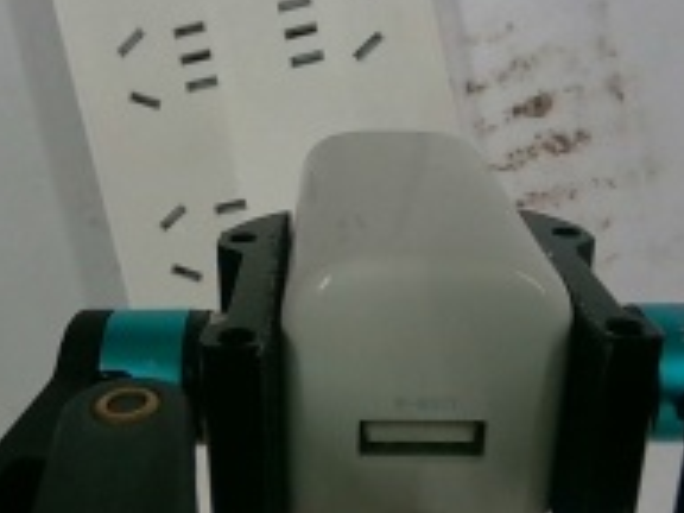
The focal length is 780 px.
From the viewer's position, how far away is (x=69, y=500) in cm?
5.8

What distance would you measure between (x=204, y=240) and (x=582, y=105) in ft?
0.334

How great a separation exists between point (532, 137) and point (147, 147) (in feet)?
0.320

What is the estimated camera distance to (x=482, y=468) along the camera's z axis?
3.31 inches

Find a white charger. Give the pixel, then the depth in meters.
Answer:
(425, 393), 0.081 meters

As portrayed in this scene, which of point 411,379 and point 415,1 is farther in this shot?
point 415,1

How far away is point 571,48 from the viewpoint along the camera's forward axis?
197 millimetres

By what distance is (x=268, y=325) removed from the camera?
8.0 cm

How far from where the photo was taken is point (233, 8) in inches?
6.88

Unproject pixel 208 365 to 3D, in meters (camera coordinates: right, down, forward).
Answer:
(-0.013, 0.011, 0.076)

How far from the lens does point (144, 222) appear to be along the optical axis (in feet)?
0.606

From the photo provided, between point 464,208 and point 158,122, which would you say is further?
point 158,122

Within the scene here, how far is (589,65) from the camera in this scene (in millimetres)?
198

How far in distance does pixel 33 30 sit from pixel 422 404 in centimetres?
17.5

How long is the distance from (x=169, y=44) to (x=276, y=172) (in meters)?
0.039

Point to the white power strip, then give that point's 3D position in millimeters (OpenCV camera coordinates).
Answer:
(222, 19), at (-27, -54, 175)

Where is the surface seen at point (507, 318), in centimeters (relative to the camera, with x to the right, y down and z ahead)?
(1.7, 0.6, 7.8)

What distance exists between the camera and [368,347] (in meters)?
0.079

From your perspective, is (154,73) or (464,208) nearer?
(464,208)
